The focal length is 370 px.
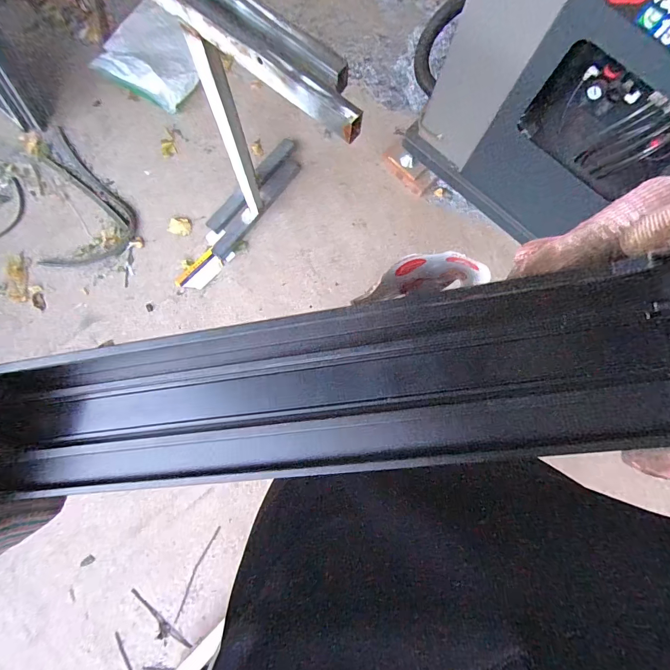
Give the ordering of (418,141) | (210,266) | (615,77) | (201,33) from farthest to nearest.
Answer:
(210,266) > (418,141) > (615,77) > (201,33)

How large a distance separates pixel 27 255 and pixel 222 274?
33.39 inches

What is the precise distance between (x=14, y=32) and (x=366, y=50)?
147.6 centimetres

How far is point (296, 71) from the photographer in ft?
2.267

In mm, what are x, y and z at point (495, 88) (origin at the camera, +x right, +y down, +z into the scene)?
(457, -703, 1054)

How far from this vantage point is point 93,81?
1688 mm

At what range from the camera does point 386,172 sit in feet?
5.296

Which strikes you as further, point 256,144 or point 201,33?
point 256,144

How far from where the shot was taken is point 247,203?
1462 millimetres

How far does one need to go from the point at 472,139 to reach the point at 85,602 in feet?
7.054

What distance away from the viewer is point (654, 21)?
0.681m

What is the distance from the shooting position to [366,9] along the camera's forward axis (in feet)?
5.877

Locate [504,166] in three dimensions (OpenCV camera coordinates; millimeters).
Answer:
(547, -546, 1196)

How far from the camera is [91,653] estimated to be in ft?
4.354

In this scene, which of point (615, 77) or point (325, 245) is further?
point (325, 245)

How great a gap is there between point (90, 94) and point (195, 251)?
928 mm

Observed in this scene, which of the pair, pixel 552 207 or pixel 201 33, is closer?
pixel 201 33

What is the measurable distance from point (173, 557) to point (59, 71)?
2082 mm

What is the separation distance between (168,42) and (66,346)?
4.443 feet

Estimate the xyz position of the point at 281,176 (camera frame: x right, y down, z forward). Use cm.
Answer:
(-22.4, -66.3, 155.1)

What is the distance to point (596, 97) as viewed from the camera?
96.1 centimetres

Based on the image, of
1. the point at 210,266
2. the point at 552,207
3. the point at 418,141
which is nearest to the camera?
the point at 552,207

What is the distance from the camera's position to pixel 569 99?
98.0cm
